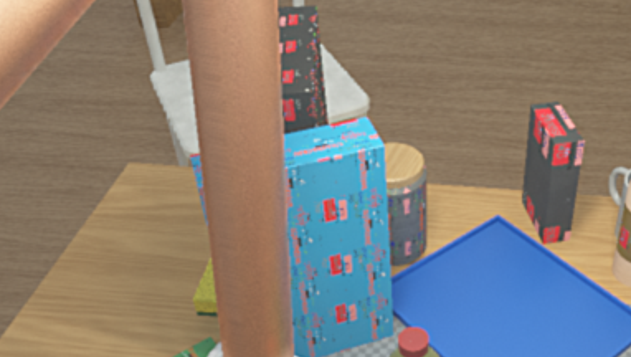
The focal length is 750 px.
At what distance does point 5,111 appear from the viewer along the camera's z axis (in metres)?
2.762

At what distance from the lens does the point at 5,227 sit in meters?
2.244

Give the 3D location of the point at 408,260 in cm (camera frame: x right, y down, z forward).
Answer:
(12.5, 10.8, 98.0)

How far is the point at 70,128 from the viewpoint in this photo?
263.8cm

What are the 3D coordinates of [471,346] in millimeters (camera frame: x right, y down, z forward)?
(185, 198, 866)

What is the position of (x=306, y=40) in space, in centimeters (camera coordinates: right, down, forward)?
(-0.8, -16.1, 87.8)

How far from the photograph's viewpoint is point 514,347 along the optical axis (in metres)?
0.856

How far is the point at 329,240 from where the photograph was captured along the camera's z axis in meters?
0.779

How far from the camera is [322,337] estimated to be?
863 mm

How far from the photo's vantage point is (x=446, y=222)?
1049mm

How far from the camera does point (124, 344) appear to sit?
936 mm

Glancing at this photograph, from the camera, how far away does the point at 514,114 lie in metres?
2.458
